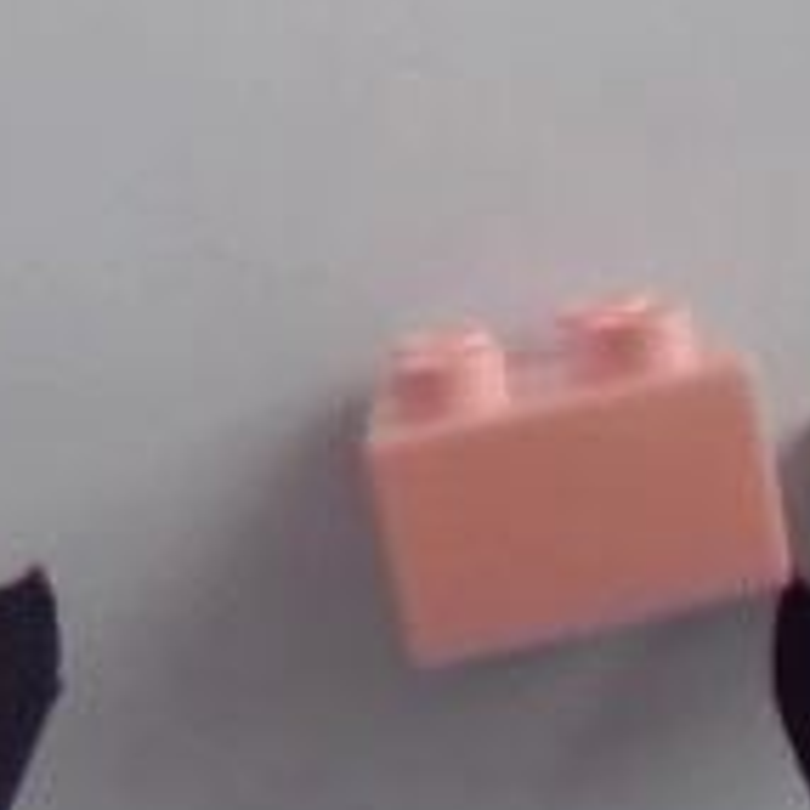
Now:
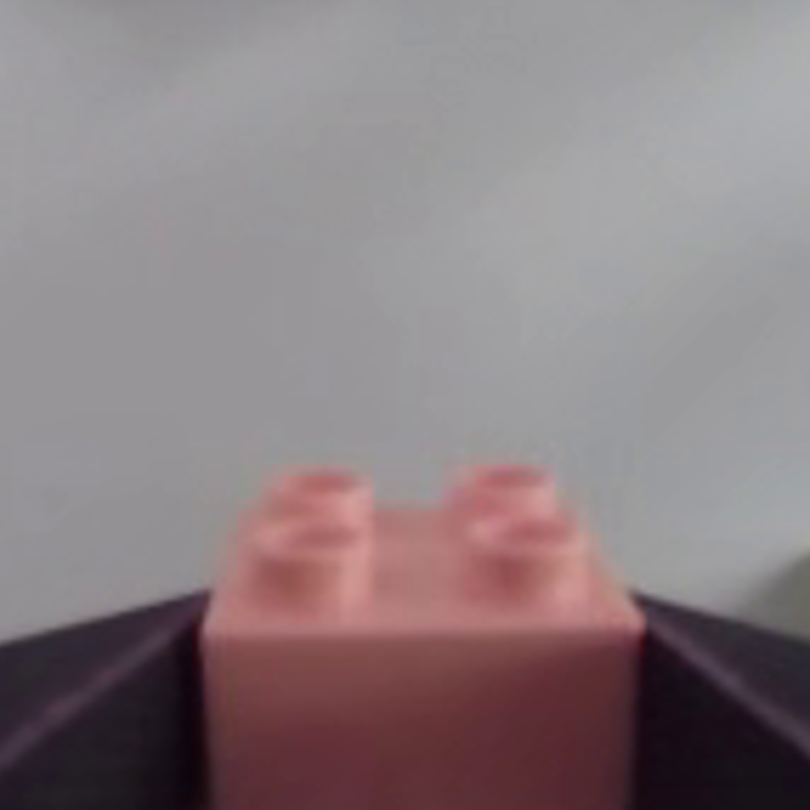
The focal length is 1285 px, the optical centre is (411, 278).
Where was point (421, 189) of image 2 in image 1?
out of view
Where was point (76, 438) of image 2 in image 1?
out of view
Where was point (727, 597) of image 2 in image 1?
out of view
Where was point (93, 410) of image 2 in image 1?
out of view
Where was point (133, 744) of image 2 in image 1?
on the gripper
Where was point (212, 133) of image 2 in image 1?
out of view
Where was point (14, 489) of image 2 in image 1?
out of view
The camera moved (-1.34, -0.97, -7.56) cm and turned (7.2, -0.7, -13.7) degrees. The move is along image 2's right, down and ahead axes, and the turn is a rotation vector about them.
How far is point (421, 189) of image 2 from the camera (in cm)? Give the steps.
Match in image 1: out of view, so can't triangulate
Depth by eye ≈ 20.8 cm
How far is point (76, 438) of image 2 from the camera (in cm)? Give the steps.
Match in image 1: out of view, so can't triangulate
Depth by eye ≈ 20.5 cm
